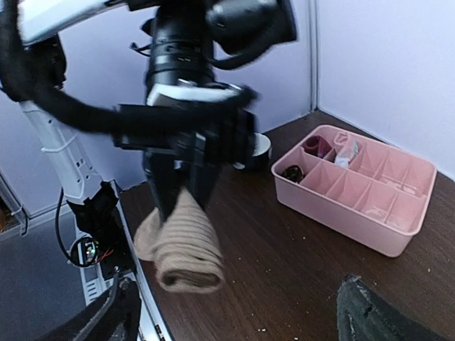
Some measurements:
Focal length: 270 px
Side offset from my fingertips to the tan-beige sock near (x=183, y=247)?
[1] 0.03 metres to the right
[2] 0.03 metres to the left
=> 2
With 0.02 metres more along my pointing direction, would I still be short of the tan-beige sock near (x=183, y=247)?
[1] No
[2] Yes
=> 2
